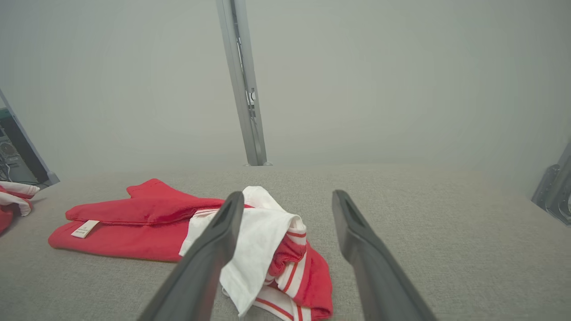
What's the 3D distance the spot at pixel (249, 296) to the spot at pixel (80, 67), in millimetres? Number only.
946
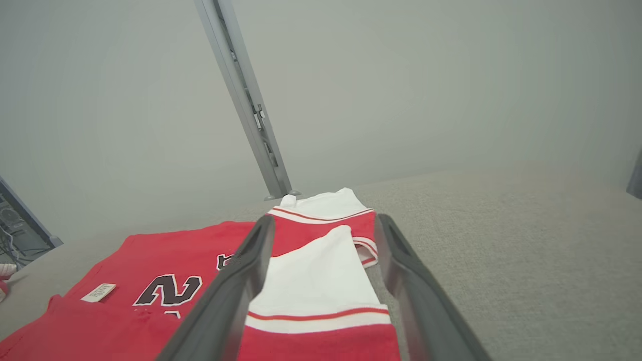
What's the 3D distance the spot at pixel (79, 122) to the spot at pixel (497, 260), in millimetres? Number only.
1005
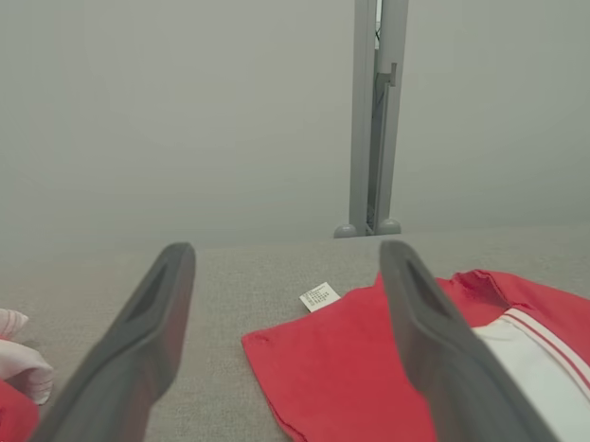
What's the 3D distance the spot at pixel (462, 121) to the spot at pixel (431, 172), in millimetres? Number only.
95
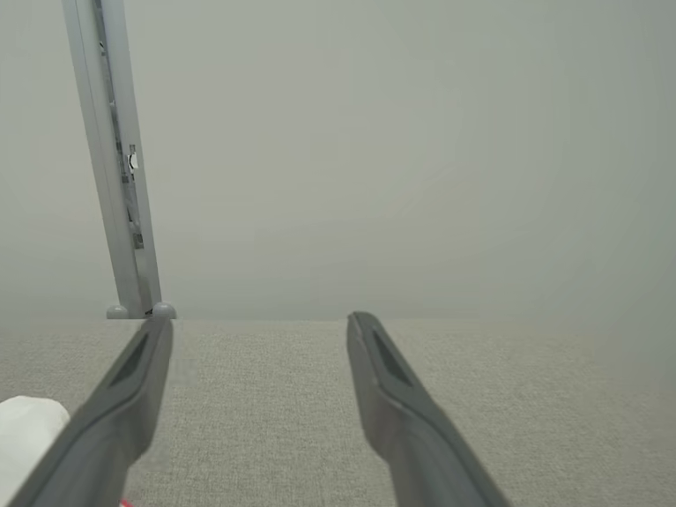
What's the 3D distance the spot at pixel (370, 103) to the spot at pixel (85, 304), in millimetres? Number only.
555
